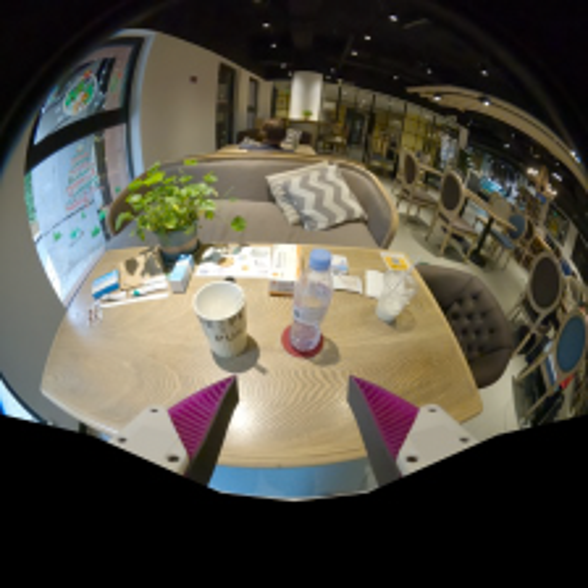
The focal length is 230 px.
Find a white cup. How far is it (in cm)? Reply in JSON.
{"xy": [219, 308], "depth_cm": 42.0}
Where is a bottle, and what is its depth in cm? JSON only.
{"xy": [313, 292], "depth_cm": 33.6}
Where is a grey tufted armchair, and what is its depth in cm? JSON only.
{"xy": [481, 332], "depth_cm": 70.8}
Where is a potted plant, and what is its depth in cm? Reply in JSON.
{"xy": [169, 206], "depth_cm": 50.3}
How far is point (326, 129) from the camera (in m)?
4.547
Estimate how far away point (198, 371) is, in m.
0.401
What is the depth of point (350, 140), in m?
4.945
